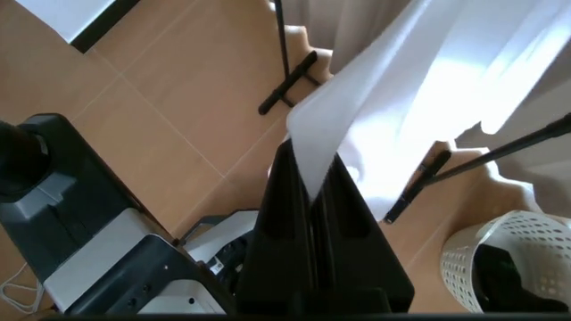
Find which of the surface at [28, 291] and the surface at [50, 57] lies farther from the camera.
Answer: the surface at [50, 57]
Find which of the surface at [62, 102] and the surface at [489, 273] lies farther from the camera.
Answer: the surface at [62, 102]
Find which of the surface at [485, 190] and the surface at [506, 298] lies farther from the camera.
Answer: the surface at [485, 190]
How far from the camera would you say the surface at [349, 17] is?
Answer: ~1.02 metres
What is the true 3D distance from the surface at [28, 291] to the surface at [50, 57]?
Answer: ~1.26 metres
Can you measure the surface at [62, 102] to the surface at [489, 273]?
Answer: ~2.18 metres
